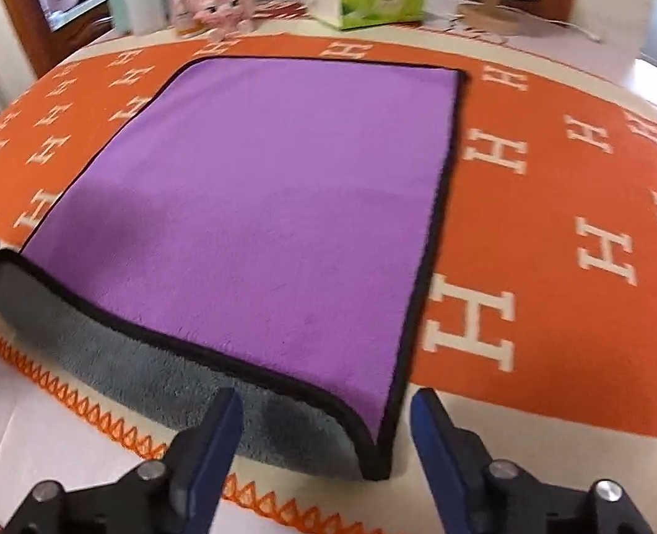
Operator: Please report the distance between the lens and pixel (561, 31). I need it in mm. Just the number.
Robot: 469
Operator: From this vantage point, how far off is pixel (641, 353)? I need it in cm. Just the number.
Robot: 15.8
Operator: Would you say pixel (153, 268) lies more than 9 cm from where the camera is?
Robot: yes
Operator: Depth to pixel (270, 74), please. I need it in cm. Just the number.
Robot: 33.3
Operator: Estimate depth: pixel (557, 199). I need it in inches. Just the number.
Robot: 8.9
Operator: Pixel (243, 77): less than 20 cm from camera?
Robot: no
